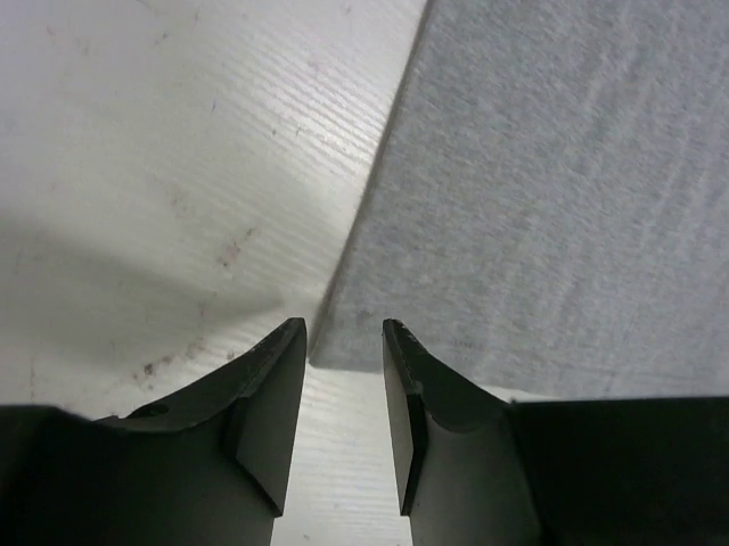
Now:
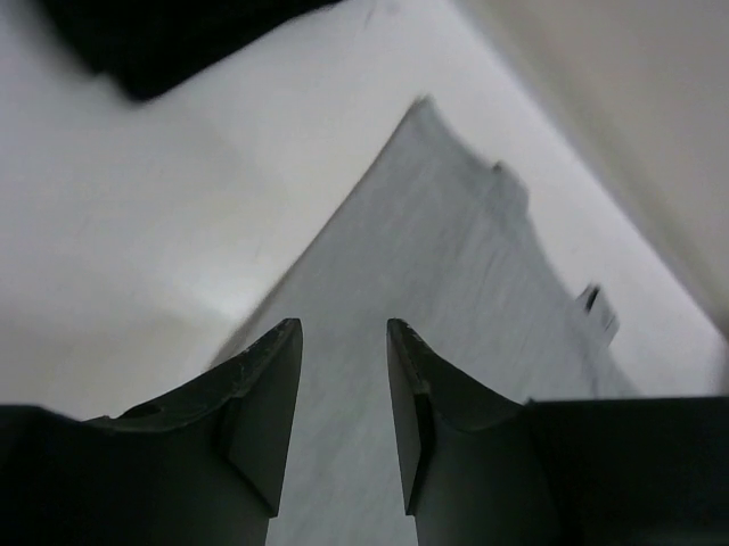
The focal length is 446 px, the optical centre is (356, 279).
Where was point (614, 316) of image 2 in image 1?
out of view
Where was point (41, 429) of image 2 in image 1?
on the gripper
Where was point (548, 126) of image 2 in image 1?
out of view
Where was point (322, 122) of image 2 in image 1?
out of view
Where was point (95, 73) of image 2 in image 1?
out of view
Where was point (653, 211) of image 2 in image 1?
out of view
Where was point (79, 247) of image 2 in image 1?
out of view
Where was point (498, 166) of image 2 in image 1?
out of view
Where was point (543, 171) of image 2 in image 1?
out of view
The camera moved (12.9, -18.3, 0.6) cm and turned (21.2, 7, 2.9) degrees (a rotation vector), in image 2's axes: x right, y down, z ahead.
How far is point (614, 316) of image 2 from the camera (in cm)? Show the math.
Same point in image 1: out of view, so can't triangulate
Depth ≈ 42.4 cm
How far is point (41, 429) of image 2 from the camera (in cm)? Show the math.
Same point in image 1: it moves with the camera, so can't triangulate
Depth ≈ 3.5 cm
